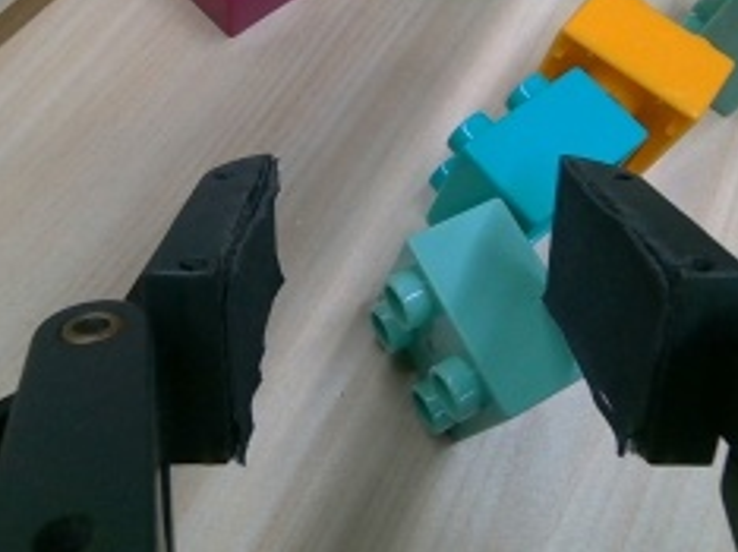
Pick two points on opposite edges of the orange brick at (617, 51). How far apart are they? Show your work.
Real span: about 3.2 cm
Edges: (576, 10), (690, 124)
Span in pixels = sqrt((690 - 576)^2 + (124 - 10)^2) = 161 px
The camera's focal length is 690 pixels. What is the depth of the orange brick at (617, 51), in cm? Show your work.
Depth = focal length * real span / span in pixels = 690 * 3.2 / 161 = 13.7 cm
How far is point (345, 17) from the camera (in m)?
0.171
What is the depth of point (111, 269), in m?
0.135
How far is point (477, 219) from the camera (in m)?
0.115
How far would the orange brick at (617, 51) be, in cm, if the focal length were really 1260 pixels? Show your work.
Depth = focal length * real span / span in pixels = 1260 * 3.2 / 161 = 25.0 cm
